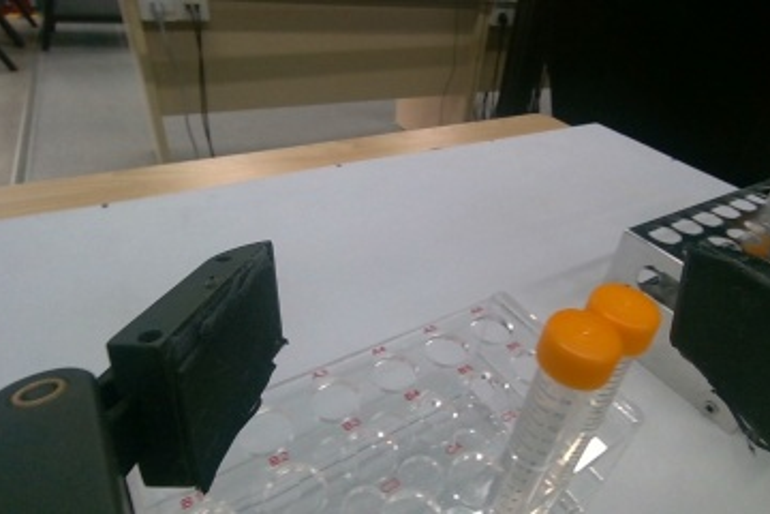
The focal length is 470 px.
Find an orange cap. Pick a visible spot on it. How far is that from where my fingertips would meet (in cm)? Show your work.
Where the fingertips would meet: at (468, 265), depth ≈ 11.2 cm
Orange cap: at (580, 348), depth ≈ 11.9 cm
Ahead = object depth - fingertip depth = 11.9 - 11.2 = 0.7 cm
Right of the fingertips ≈ 2.9 cm
Down from the fingertips ≈ 2.1 cm
Distance = √(ahead² + right² + down²) = √(0.7² + 2.9² + 2.1²) = 3.6 cm
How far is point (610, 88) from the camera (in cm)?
133.8
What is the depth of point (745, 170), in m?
1.048
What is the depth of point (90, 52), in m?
3.059
